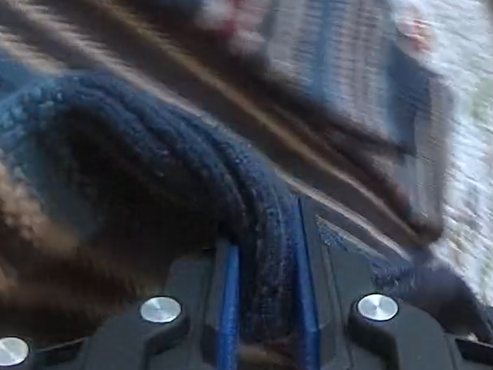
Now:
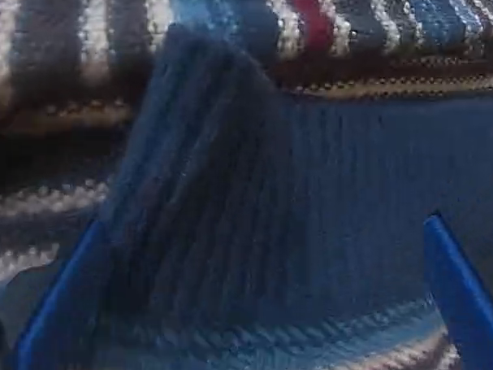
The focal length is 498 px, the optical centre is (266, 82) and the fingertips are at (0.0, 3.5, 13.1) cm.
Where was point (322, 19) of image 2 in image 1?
[232, 23]
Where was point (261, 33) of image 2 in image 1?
[190, 1]
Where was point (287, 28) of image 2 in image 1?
[208, 11]
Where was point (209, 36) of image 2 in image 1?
out of view
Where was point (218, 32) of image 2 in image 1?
out of view
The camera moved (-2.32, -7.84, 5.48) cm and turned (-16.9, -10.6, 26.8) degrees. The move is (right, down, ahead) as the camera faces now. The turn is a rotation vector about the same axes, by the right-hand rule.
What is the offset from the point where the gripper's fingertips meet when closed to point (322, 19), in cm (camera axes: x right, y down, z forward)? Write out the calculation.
Same point in image 1: (232, 23)
Lens distortion: small
With the camera's turn undone = (232, 23) rotated by (16.9, 10.6, -26.8) degrees = (262, -129)
Disparity in y = -129 − 19 = -148 px
Pixels from centre = -129 − 82 = -211 px
Depth = (focal length × move down − pixels from centre × move ahead) ÷ disparity = (498 × (-7.84) − (-211) × 5.48) ÷ (-148) = (-3904.32 − (-1156.28)) ÷ (-148) = -2748.04 ÷ (-148) = 18.6 cm
Right of the camera = (x − centre x) × depth ÷ focal length = (322 − 266) × 18.6 ÷ 498 = 2.1 cm
Down from the camera = (y − centre y) × depth ÷ focal length = (19 − 82) × 18.6 ÷ 498 = -2.4 cm
Offset = (right, down, depth) − fingertips = (2.1, -2.4, 18.6) − (0.0, 3.5, 13.1) = (2.1, -5.9, 5.5) cm
Between the fingers? no
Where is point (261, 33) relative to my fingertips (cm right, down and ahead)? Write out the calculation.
Same point in image 1: (190, 1)
Lens distortion: small
With the camera's turn undone = (190, 1) rotated by (16.9, 10.6, -26.8) degrees = (212, -128)
Disparity in y = -128 − 33 = -161 px
Pixels from centre = -128 − 82 = -210 px
Depth = (focal length × move down − pixels from centre × move ahead) ÷ disparity = (498 × (-7.84) − (-210) × 5.48) ÷ (-161) = (-3904.32 − (-1150.8)) ÷ (-161) = -2753.52 ÷ (-161) = 17.1 cm
Right of the camera = (x − centre x) × depth ÷ focal length = (261 − 266) × 17.1 ÷ 498 = -0.2 cm
Down from the camera = (y − centre y) × depth ÷ focal length = (33 − 82) × 17.1 ÷ 498 = -1.7 cm
Offset = (right, down, depth) − fingertips = (-0.2, -1.7, 17.1) − (0.0, 3.5, 13.1) = (-0.2, -5.2, 4.0) cm
Between the fingers? no
